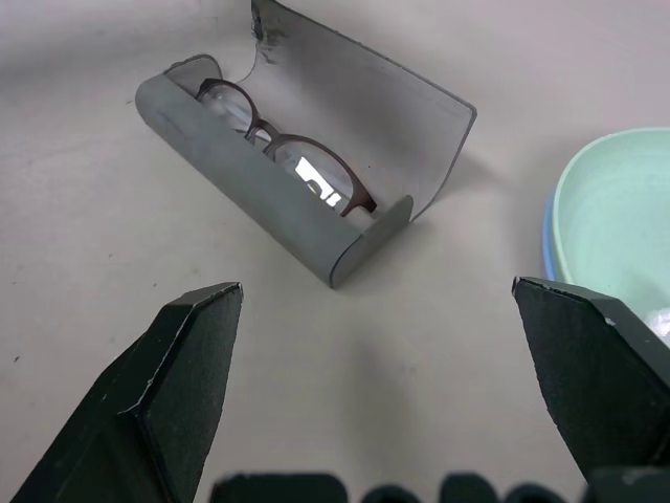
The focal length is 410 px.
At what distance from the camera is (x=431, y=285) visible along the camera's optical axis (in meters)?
0.158

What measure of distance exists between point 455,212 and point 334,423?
10.1cm

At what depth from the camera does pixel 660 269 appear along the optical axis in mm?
165

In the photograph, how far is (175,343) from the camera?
0.067m

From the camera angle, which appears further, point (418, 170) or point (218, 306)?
point (418, 170)

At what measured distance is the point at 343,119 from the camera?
0.629 feet

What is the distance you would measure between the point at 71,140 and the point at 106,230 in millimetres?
57

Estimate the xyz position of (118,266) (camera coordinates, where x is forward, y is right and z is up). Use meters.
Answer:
(0.154, -0.079, -0.006)

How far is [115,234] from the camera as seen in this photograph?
0.161 m

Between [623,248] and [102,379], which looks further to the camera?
[623,248]

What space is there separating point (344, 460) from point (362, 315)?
0.161ft

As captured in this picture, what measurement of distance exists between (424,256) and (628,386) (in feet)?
0.341

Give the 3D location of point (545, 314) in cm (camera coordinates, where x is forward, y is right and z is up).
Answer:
(8.6, 4.5, -1.3)

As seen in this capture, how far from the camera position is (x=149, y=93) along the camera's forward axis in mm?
175

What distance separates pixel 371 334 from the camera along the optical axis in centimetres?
14.5

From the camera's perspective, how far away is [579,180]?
16.8 cm

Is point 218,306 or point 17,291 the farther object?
point 17,291

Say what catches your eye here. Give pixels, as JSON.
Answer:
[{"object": "light blue plate", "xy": [551, 240]}, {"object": "glasses", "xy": [283, 136]}]
